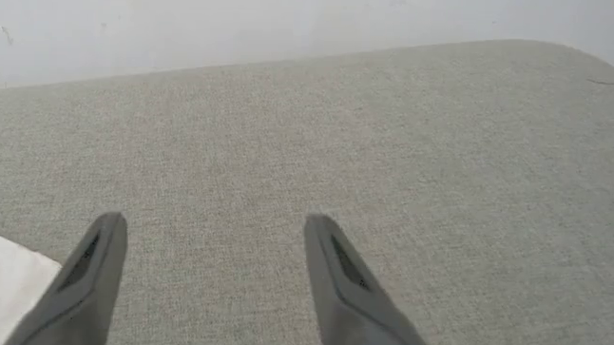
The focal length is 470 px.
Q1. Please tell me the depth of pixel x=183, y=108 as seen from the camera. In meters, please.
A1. 0.332 meters

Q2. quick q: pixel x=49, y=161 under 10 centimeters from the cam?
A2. nope

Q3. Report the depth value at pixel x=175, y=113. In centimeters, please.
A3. 32.4 centimeters

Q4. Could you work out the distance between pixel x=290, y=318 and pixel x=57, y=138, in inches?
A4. 7.9 inches

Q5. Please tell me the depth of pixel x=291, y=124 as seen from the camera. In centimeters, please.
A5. 31.7 centimeters

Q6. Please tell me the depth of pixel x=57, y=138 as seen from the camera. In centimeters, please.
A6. 29.2 centimeters

